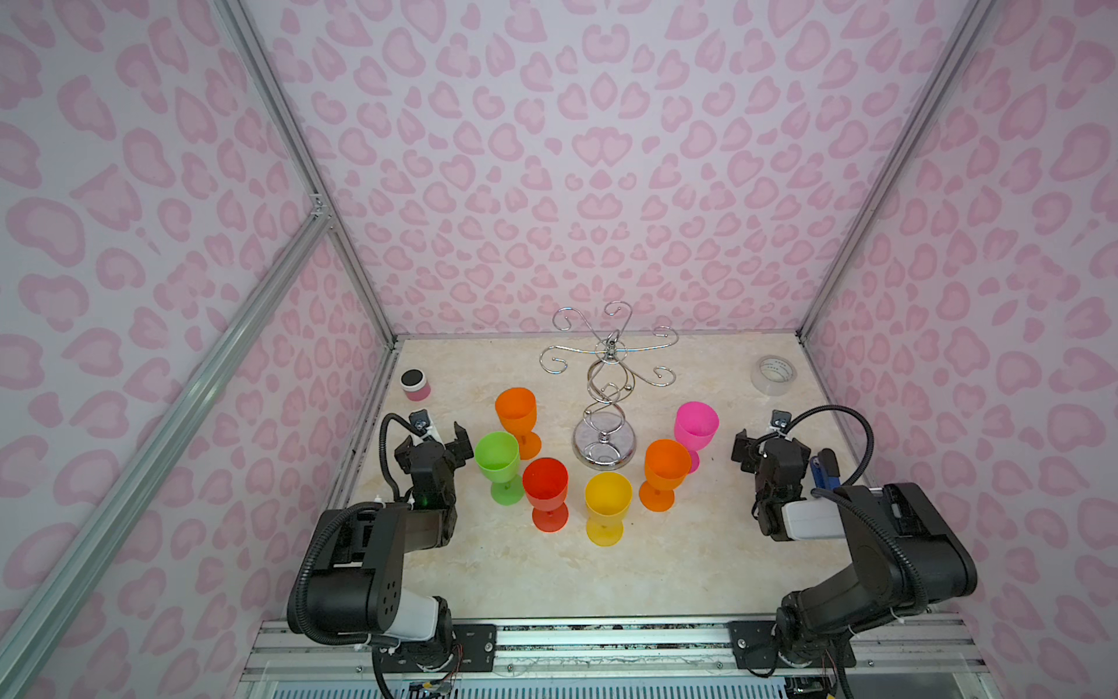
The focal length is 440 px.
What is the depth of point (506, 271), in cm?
110.7
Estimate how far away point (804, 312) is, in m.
1.217
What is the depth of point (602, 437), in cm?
98.9
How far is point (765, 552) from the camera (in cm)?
85.6
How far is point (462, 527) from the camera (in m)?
0.898
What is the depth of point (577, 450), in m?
0.981
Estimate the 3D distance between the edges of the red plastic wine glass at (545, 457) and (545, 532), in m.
0.193
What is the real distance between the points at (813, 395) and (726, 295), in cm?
33.8
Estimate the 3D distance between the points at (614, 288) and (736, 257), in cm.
31.0
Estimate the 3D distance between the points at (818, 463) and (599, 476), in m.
0.524
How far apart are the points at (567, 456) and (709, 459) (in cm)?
32.1
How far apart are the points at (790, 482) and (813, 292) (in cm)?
65.4
